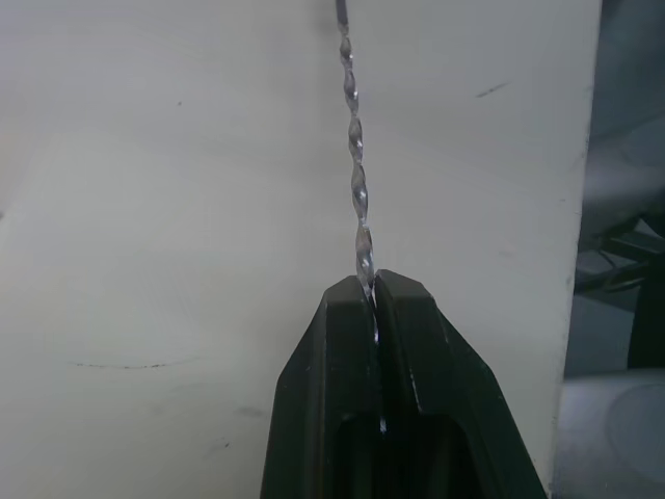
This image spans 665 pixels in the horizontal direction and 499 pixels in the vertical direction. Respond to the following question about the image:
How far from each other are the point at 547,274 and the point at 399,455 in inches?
3.92

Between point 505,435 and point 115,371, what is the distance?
0.12 metres

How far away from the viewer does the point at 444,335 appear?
6.9 cm

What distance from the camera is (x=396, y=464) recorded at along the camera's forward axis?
0.208ft

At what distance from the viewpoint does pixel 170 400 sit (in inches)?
4.88

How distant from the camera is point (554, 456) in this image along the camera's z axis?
112 mm

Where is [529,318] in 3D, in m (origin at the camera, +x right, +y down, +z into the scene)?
(0.063, 0.023, 0.130)

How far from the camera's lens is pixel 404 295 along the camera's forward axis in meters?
0.08

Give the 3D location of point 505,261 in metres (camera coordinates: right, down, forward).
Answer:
(0.059, 0.005, 0.140)

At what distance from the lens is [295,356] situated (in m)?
0.07

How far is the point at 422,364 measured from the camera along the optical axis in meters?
0.06

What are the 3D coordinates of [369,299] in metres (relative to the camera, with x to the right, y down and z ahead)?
(0.007, 0.011, 0.084)

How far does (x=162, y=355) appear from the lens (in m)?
0.13

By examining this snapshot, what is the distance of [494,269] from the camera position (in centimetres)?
13.8
